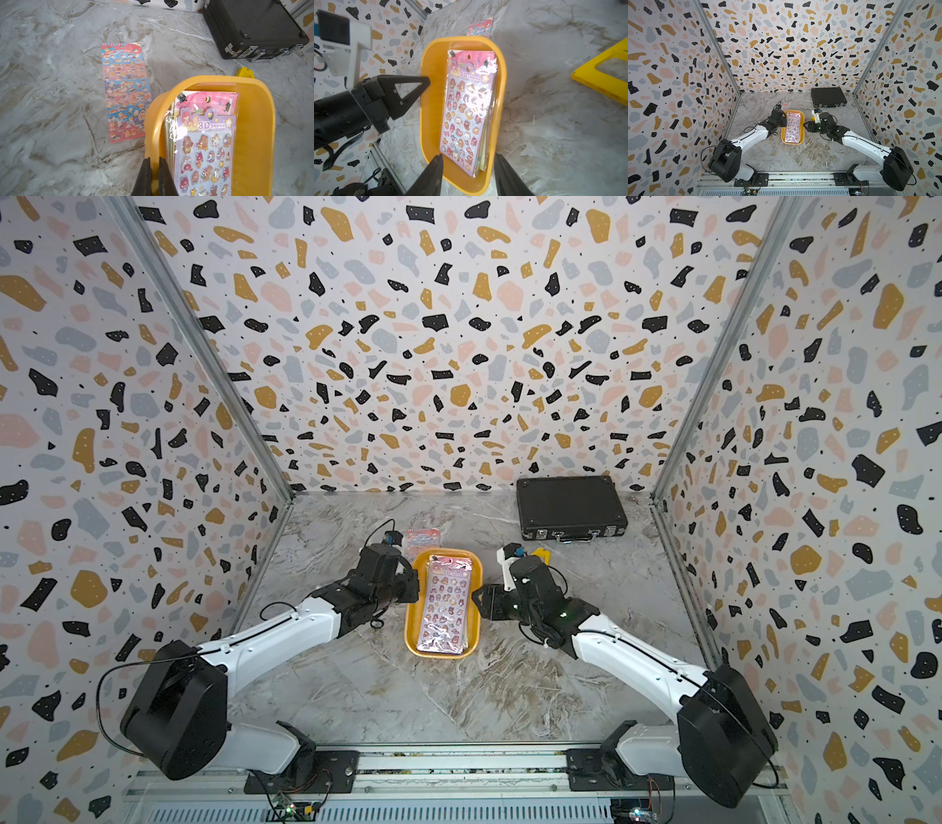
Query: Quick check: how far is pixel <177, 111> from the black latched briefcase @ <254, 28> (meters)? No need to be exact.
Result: 0.37 m.
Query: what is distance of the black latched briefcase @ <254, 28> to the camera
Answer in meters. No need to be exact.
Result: 0.30 m.
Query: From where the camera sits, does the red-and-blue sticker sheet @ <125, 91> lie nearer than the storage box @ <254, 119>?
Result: Nope.
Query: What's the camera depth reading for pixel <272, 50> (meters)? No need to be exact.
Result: 0.32 m.
